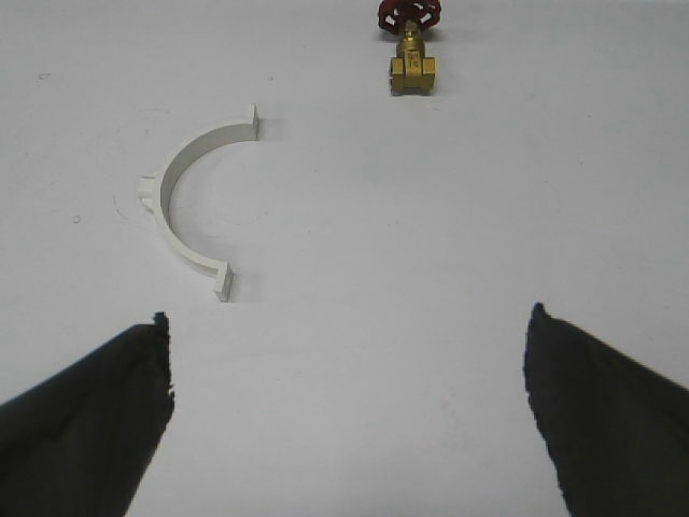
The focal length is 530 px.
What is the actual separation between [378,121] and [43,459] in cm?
37.9

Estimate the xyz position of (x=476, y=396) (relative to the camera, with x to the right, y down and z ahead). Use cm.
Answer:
(8.2, 10.1, 33.1)

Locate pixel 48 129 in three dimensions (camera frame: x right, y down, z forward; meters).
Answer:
(-0.229, -0.081, 0.412)

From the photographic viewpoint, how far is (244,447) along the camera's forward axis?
31.6 cm

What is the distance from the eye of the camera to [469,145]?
1.352 ft

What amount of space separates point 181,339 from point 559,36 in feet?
1.30

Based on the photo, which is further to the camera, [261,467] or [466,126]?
[466,126]

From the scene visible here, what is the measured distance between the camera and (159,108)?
0.42m

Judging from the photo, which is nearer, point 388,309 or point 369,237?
point 388,309

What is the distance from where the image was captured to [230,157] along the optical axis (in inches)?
15.96

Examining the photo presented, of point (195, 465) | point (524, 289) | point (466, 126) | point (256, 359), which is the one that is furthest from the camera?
point (466, 126)

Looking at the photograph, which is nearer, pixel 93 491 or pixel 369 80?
pixel 93 491

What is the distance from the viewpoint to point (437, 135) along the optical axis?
1.366 ft

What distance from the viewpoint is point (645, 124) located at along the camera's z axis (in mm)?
422

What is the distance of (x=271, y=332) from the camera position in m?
0.35

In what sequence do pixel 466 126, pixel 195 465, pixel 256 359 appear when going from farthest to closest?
pixel 466 126 → pixel 256 359 → pixel 195 465

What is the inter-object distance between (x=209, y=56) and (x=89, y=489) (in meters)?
0.42

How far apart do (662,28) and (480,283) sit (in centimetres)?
30.4

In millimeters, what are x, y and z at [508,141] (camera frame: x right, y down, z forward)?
(128, -73, 414)

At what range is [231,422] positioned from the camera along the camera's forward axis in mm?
322

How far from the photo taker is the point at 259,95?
0.43 metres

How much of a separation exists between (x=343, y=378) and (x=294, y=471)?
0.06 metres

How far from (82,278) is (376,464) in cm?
22.8
